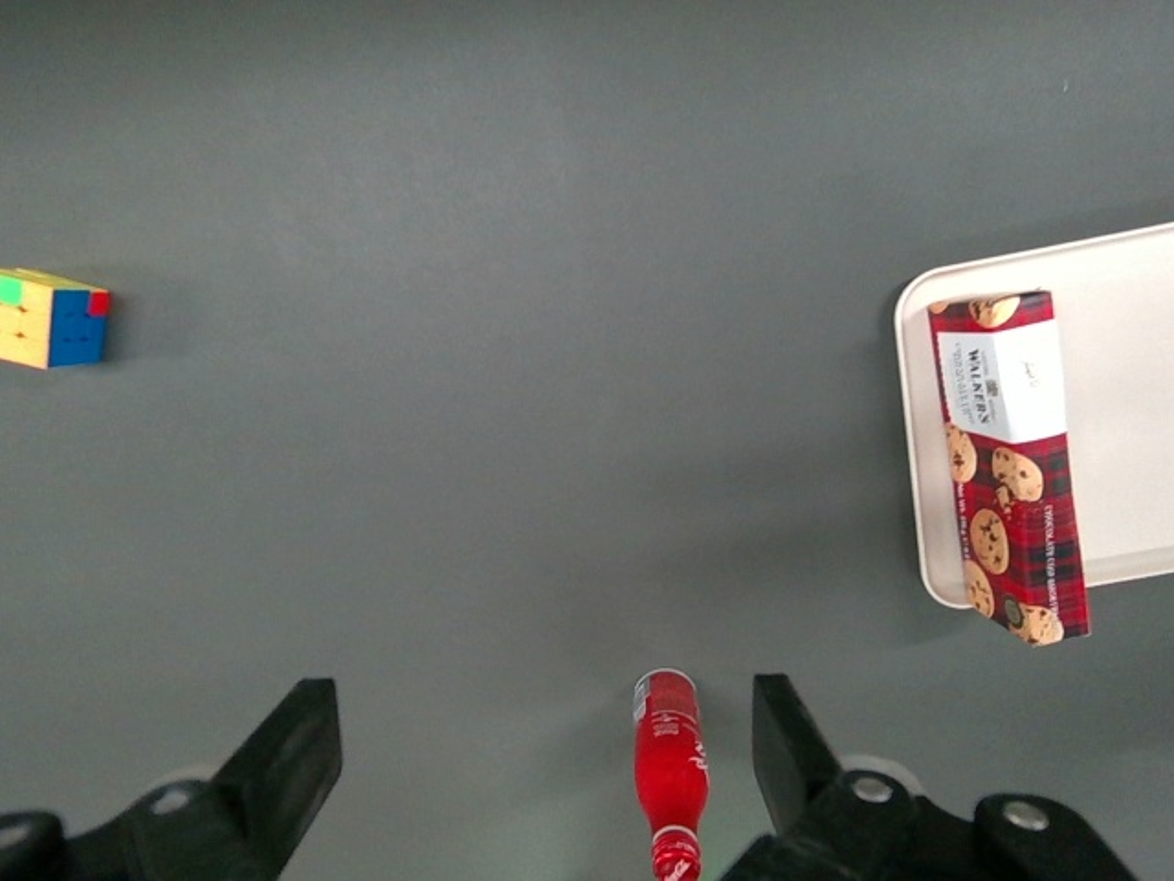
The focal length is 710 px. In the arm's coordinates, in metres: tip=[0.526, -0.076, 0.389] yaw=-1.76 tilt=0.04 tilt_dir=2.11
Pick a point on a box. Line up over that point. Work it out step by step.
Box: pixel (1002, 465)
Going straight down, the gripper lands at: (586, 423)
Gap right in the image ≈ 0.277 m
Gap up in the image ≈ -0.021 m
Image right, in the arm's axes = (cos(yaw), sin(yaw)) = (cos(-1.76), sin(-1.76)) = (-0.188, -0.982)
Image up, in the arm's axes = (-sin(yaw), cos(yaw)) = (0.982, -0.188)
Move = gap right · image right + gap up · image up = 0.277 · (-0.188, -0.982) + (-0.021) · (0.982, -0.188) = (-0.073, -0.268) m
Goal = tip + move = (0.526, -0.076) + (-0.073, -0.268) = (0.453, -0.344) m
Length of the move = √((-0.073)² + (-0.268)²) = 0.278 m
Already lined up (within 0.02 m)? 0.278 ≥ 0.02, so no
